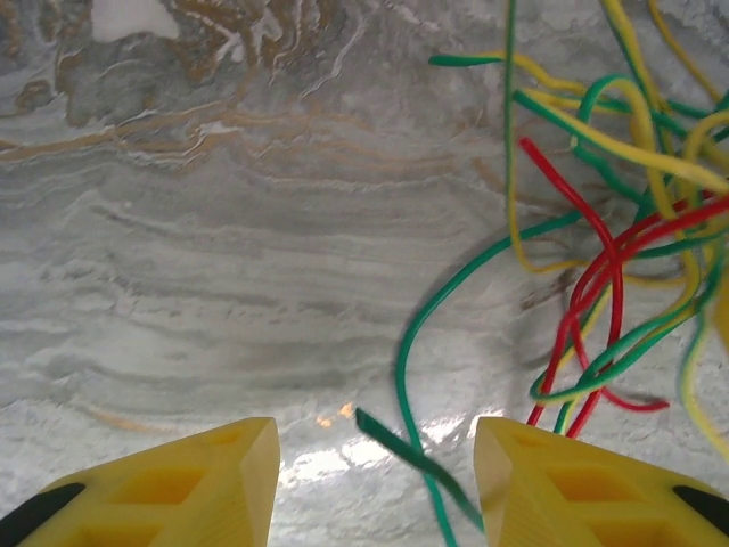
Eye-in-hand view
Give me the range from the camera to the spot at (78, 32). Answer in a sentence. Measured from the camera, the spot at (78, 32) is 11.7 centimetres away.
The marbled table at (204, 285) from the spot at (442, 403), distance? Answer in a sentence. The segment joining the marbled table at (204, 285) and the spot at (442, 403) has a length of 8.2 centimetres.
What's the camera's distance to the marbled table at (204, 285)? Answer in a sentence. The distance between the lens and the marbled table at (204, 285) is 12.7 centimetres.
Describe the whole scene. A loose tangle of thin red, green and yellow wires or cords lies on the right side of a grey marbled surface with some brown veining. Two yellow gripper fingers reach in from the bottom edge, with a green strand between them. The left side of the surface is mostly empty.
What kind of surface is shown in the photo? A grey, marble-patterned surface
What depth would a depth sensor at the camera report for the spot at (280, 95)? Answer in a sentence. The photo places the spot at (280, 95) at a depth of 12.8 centimetres.
